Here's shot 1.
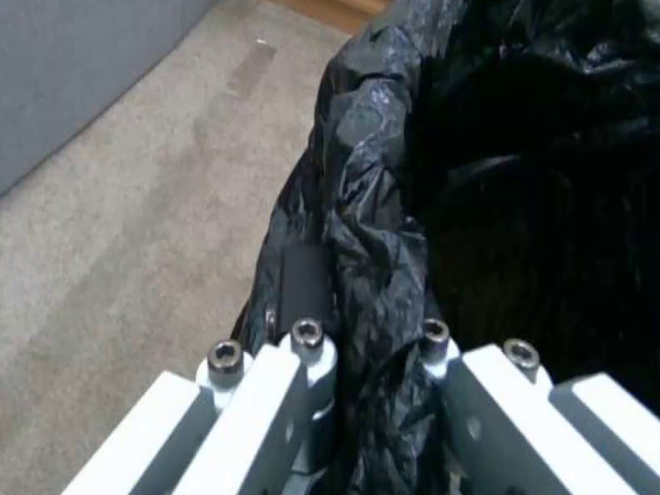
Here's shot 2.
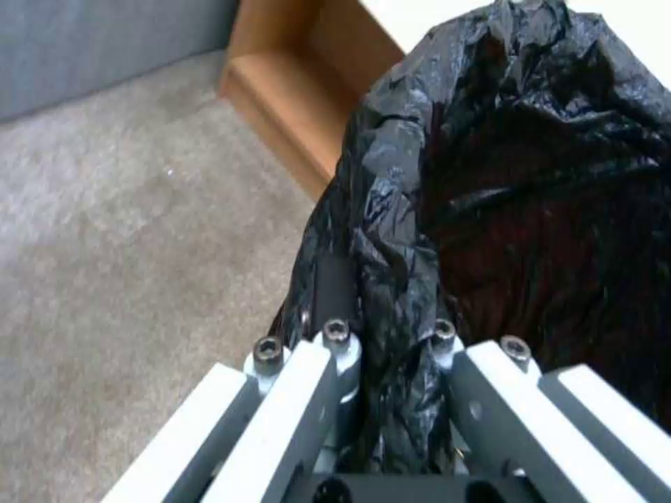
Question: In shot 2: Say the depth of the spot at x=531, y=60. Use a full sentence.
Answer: As far as I can tell, the spot at x=531, y=60 is 16.2 cm from the camera.

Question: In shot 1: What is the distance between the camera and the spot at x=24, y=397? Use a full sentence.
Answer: The depth of the spot at x=24, y=397 is 36.7 cm.

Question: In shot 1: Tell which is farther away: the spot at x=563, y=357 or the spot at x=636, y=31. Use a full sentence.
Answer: Of the pair the spot at x=563, y=357 and the spot at x=636, y=31, the one farther out is the spot at x=563, y=357.

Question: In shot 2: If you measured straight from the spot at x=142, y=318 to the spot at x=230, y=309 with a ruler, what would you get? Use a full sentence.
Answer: The distance from the spot at x=142, y=318 to the spot at x=230, y=309 is 10.8 cm.

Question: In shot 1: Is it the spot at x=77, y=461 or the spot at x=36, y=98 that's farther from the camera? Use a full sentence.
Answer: Of the spot at x=77, y=461 and the spot at x=36, y=98, the more distant from the viewpoint is the spot at x=36, y=98.

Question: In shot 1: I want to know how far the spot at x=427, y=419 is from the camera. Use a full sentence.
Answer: The estimated depth of the spot at x=427, y=419 from the camera is 9.4 cm.

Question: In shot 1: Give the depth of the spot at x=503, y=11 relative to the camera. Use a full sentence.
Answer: The spot at x=503, y=11 appears at a camera distance of 15.7 cm.

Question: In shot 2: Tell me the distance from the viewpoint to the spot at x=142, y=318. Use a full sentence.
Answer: The spot at x=142, y=318 appears at a camera distance of 40.6 cm.

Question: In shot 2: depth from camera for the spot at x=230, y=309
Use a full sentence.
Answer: The camera's distance to the spot at x=230, y=309 comes out to 47.4 cm.

